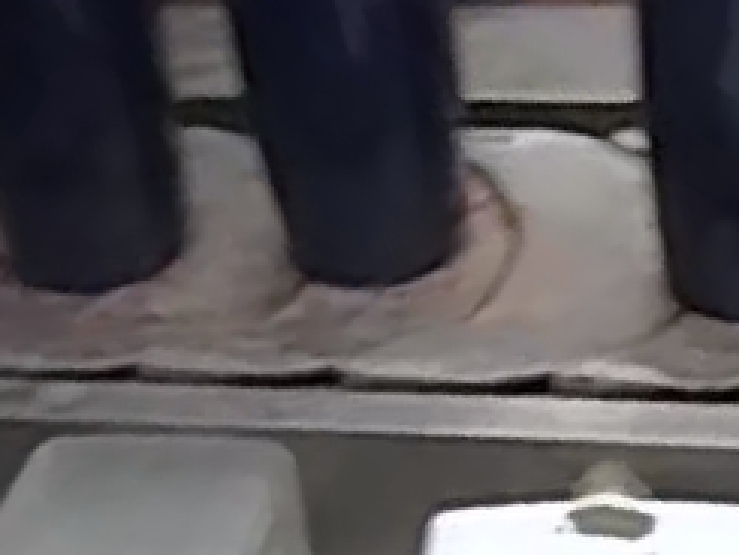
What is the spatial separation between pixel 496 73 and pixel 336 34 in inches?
5.79

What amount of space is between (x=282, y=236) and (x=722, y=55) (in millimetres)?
200

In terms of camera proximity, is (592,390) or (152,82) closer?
(592,390)

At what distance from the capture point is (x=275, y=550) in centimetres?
63.0

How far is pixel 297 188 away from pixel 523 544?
0.23 metres

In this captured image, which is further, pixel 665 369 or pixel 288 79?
pixel 288 79

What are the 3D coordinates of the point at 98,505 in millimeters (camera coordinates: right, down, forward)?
(-84, 71, 634)

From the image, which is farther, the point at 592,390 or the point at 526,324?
the point at 526,324

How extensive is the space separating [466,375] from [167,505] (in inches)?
5.31

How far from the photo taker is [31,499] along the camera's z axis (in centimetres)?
64.9

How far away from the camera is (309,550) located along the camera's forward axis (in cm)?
66.2

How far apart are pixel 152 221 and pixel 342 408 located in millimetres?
145

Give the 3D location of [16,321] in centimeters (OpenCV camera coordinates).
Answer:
(-13.3, 1.6, 77.2)

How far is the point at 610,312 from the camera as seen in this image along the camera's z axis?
75.6cm

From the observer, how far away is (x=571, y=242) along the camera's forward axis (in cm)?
78.3

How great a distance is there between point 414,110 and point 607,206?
0.09 meters

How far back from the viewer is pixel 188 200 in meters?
0.81

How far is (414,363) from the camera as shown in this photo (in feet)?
2.38

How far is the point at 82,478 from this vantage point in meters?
0.65

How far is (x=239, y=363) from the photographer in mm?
736

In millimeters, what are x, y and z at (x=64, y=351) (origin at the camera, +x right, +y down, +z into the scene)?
(-112, 27, 747)
